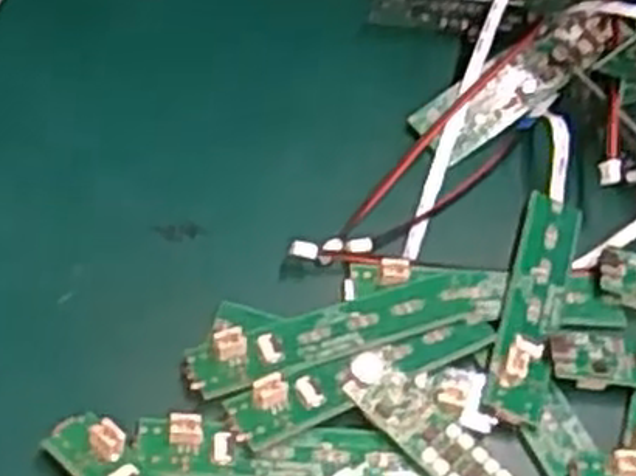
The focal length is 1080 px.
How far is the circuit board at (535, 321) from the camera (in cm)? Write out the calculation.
Edge pixels: (558, 203), (507, 422)
Physical span: about 6.7 cm
Span in pixels = sqrt((558 - 507)^2 + (422 - 203)^2) = 225 px
Depth = focal length * physical span / span in pixels = 1080 * 6.7 / 225 = 32.2 cm
